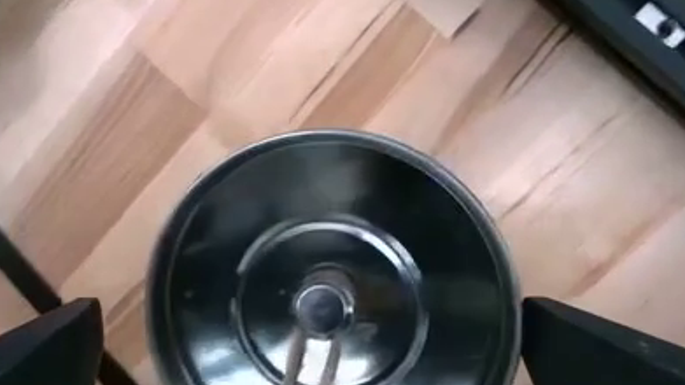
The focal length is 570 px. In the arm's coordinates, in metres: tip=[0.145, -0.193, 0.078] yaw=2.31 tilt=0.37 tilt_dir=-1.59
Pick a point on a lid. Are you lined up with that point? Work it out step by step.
Lid: at (330, 237)
Going straight down, the gripper lands at: (325, 312)
Gap right in the picture: about -0.001 m
Gap up in the picture: about 0.015 m
Picture right, in the arm's axes = (cos(yaw), sin(yaw)) = (cos(2.31), sin(2.31)) = (-0.674, 0.739)
Picture up, in the arm's axes = (-sin(yaw), cos(yaw)) = (-0.739, -0.674)
Move = gap right * picture right + gap up * picture up = -0.001 * (-0.674, 0.739) + 0.015 * (-0.739, -0.674) = (-0.010, -0.011) m
Goal = tip + move = (0.145, -0.193) + (-0.010, -0.011) = (0.135, -0.204) m
Length of the move = sqrt((-0.010)^2 + (-0.011)^2) = 0.015 m
Lined up (within 0.02 m)? 0.015 < 0.02, so yes
